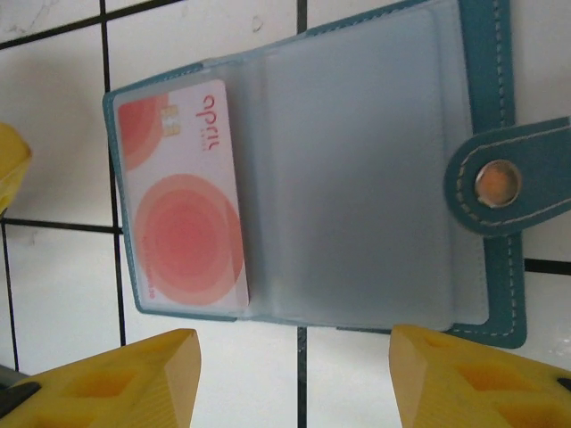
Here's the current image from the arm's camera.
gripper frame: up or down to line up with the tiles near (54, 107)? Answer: It's up in the gripper's frame.
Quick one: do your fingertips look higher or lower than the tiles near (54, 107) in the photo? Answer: In the photo, the fingertips appear lower than the tiles near (54, 107).
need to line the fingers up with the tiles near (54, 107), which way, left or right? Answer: Easy: left.
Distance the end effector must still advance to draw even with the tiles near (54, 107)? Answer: 12.2 cm in the pointing direction.
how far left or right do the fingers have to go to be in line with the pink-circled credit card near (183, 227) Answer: Just about 4.3 cm to the left.
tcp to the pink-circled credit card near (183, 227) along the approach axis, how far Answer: Something like 5.6 cm.
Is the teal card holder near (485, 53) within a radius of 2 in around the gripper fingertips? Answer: nope
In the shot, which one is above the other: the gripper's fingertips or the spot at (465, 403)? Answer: In the shot, the gripper's fingertips are above the spot at (465, 403).
